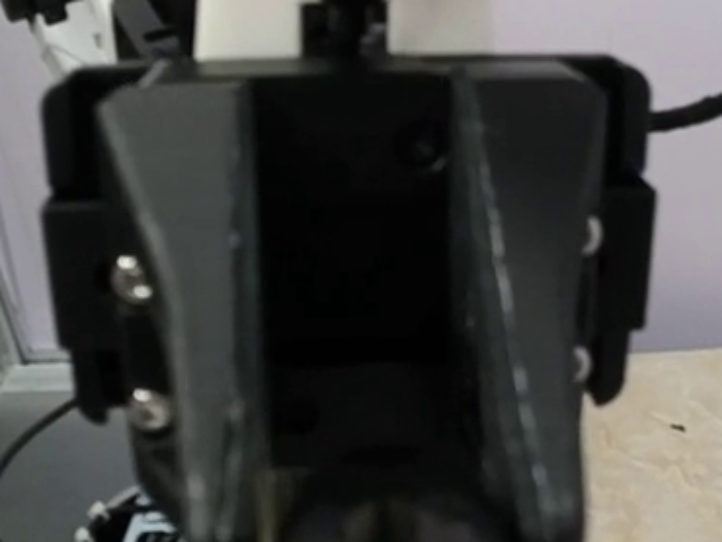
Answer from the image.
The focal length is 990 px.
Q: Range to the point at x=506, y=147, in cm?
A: 12.9 cm.
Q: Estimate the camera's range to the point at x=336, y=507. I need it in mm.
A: 93 mm.
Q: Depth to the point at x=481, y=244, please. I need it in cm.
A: 11.7 cm.
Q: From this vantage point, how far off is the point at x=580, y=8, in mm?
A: 646 mm.
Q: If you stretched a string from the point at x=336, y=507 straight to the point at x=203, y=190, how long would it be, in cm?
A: 4.7 cm.
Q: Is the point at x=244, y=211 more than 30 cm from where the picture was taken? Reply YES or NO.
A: NO.
